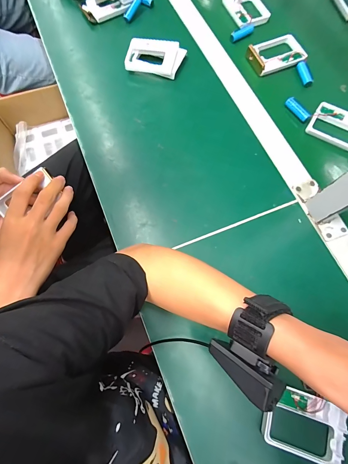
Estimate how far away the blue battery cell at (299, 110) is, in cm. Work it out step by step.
Endpoints: (286, 99), (308, 120)
Actual span ~ 5.3 cm
Apparent span = sqrt((308 - 286)**2 + (120 - 99)**2) = 30 px
Focal length ~ 250 px
Distance = focal length * actual span / apparent span = 250 * 5.3 / 30 = 44.2 cm
